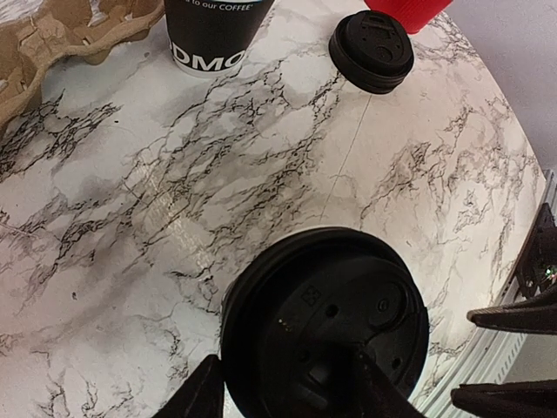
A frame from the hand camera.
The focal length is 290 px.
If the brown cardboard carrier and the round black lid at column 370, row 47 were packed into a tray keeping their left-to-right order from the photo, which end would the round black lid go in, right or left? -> right
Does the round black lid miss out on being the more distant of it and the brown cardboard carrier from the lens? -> no
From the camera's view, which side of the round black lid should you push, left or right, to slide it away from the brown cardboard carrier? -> left
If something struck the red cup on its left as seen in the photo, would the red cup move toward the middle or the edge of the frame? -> the edge
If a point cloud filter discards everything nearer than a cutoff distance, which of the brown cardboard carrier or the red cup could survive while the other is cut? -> the red cup
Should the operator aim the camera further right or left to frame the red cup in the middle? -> right
